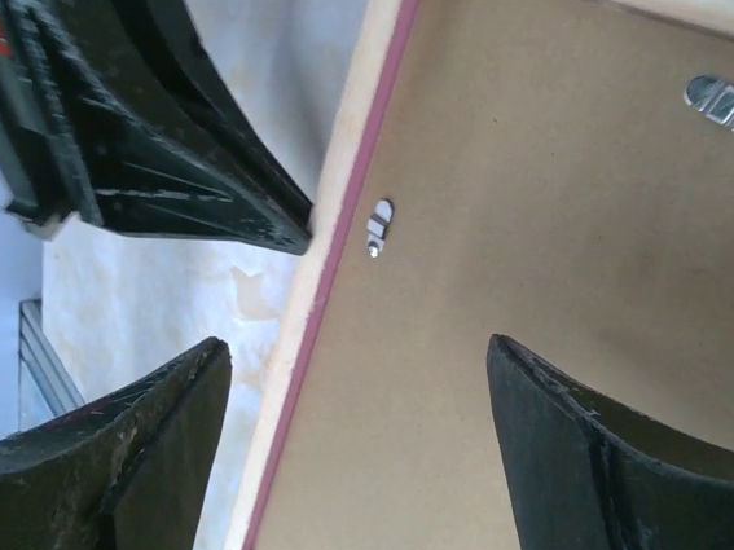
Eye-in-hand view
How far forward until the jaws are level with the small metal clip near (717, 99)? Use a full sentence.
Along the gripper's pointing direction, the small metal clip near (717, 99) lies ahead of the fingertips by 3.4 centimeters.
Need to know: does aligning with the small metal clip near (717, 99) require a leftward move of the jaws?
no
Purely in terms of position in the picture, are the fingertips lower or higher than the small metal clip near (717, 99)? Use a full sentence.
In the picture, the fingertips appear lower than the small metal clip near (717, 99).
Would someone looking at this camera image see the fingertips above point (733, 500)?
Yes.
